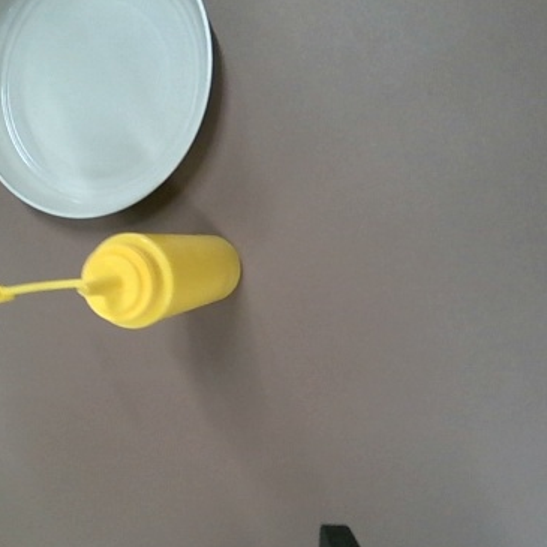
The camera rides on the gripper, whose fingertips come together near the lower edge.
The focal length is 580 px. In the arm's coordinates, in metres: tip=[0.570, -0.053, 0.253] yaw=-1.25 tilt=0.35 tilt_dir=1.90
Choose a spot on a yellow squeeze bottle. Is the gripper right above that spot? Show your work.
Yellow squeeze bottle: pixel (140, 279)
Spot straight below the gripper: (301, 368)
Offset right in the image ≈ -0.052 m
Offset up in the image ≈ 0.068 m
Image right, in the arm's axes = (cos(yaw), sin(yaw)) = (cos(-1.25), sin(-1.25)) = (0.315, -0.949)
Image up, in the arm's axes = (-sin(yaw), cos(yaw)) = (0.949, 0.315)
Move = offset right * image right + offset up * image up = -0.052 * (0.315, -0.949) + 0.068 * (0.949, 0.315) = (0.048, 0.071) m
Target = tip + move = (0.570, -0.053) + (0.048, 0.071) = (0.618, 0.018) m
Distance to move = sqrt(0.048^2 + 0.071^2) = 0.086 m
Lined up (within 0.02 m)? 0.086 >= 0.02, so no
